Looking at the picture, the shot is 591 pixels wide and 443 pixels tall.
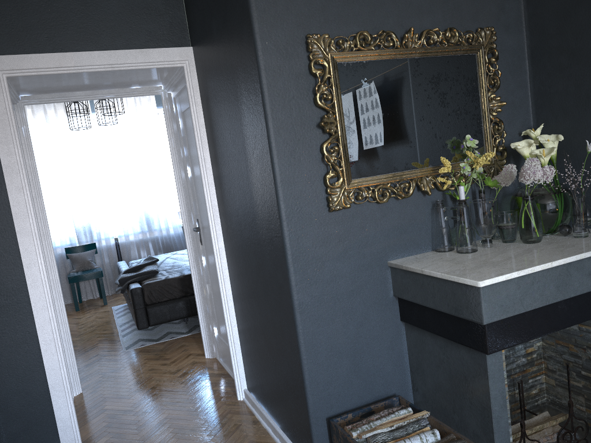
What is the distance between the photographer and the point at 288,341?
2.42 metres

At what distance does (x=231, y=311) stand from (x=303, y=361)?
1101 millimetres

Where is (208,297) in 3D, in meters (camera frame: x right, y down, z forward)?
(-0.70, 0.55, 4.15)

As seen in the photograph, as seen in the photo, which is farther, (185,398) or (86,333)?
(86,333)

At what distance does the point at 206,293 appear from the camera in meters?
4.14

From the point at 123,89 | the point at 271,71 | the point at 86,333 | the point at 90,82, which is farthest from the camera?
the point at 86,333

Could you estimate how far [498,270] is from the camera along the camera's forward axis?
78.8 inches

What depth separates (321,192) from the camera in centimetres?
229

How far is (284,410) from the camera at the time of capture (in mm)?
2681

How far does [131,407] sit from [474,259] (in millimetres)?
2546

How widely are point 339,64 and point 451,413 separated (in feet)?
5.34

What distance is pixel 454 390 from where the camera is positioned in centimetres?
222

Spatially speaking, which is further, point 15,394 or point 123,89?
point 123,89

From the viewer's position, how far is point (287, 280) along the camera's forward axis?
228cm

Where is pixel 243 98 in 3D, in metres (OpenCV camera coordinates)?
(-0.24, -0.61, 2.39)

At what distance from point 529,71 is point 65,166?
6.15m

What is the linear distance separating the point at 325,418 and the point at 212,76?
1.87 metres

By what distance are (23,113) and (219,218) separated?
169cm

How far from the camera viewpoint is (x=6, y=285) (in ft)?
9.31

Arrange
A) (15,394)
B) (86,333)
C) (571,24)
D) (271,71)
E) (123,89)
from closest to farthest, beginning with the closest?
(271,71) < (571,24) < (15,394) < (123,89) < (86,333)

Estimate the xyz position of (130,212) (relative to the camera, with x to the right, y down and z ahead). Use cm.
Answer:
(-238, -25, 738)

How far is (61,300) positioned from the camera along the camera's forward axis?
3.81 m

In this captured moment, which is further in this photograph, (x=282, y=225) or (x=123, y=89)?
(x=123, y=89)
